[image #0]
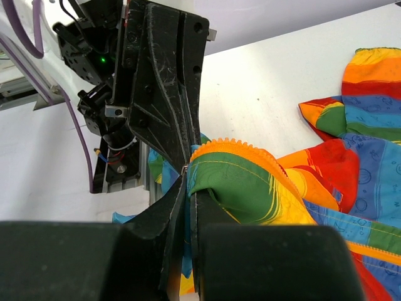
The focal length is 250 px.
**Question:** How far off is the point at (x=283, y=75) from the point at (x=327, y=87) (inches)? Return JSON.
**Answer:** {"result_in": 4.1}

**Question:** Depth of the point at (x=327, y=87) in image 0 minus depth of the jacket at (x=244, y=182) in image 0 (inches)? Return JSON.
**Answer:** {"result_in": 15.6}

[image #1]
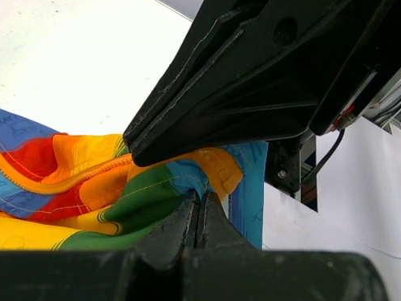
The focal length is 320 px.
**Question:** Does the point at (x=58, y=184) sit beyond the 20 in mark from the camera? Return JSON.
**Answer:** {"result": false}

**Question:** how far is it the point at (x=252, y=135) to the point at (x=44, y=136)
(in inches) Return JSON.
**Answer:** {"result_in": 9.8}

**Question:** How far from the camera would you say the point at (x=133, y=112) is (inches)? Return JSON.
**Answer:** {"result_in": 16.3}

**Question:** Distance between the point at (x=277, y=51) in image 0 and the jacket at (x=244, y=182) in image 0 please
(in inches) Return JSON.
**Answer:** {"result_in": 24.7}

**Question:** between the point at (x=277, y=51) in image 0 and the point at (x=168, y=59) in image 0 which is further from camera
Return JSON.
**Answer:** {"result": "point at (x=277, y=51) in image 0"}

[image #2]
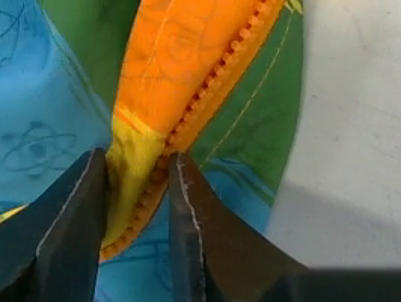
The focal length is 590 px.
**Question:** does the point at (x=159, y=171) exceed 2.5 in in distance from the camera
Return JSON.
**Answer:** {"result": true}

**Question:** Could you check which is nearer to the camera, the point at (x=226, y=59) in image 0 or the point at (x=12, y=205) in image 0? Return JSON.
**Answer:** {"result": "point at (x=12, y=205) in image 0"}

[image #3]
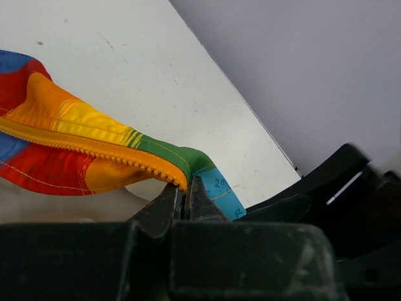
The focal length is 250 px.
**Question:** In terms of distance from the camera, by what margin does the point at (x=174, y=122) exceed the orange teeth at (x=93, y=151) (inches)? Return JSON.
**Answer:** {"result_in": 11.5}

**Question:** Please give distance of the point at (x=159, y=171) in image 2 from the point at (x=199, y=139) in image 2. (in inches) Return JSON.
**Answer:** {"result_in": 0.5}

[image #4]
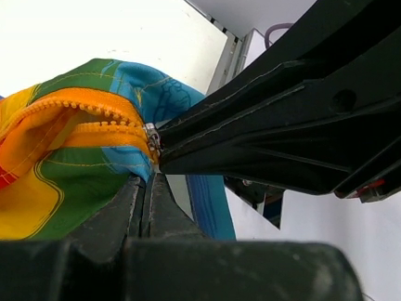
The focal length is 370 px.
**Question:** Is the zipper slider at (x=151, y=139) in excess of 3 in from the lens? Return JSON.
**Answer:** {"result": true}

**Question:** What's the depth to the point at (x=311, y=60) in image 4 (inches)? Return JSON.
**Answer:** {"result_in": 5.4}

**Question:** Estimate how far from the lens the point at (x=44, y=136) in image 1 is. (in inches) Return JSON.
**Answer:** {"result_in": 12.4}

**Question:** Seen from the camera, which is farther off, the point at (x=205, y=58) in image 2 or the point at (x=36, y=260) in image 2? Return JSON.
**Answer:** {"result": "point at (x=205, y=58) in image 2"}

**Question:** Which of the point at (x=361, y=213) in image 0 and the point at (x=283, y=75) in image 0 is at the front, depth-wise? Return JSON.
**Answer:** {"result": "point at (x=361, y=213) in image 0"}

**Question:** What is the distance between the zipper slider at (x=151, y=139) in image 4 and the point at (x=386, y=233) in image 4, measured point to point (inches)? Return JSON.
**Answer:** {"result_in": 25.4}

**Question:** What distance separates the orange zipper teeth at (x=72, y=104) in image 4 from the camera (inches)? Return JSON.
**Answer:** {"result_in": 5.6}

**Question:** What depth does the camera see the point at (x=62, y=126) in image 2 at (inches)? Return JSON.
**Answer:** {"result_in": 5.6}

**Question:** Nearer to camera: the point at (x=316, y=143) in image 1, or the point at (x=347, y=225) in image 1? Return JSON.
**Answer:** {"result": "point at (x=347, y=225) in image 1"}

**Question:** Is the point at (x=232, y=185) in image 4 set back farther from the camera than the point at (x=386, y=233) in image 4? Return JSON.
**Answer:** {"result": false}

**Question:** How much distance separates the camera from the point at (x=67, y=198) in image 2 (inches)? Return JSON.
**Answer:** {"result_in": 4.4}

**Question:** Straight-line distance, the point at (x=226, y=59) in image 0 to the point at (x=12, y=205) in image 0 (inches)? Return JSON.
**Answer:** {"result_in": 24.3}

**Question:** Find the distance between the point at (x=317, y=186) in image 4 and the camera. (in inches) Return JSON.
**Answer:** {"result_in": 6.5}

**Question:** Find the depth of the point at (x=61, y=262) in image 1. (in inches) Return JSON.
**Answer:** {"result_in": 1.4}

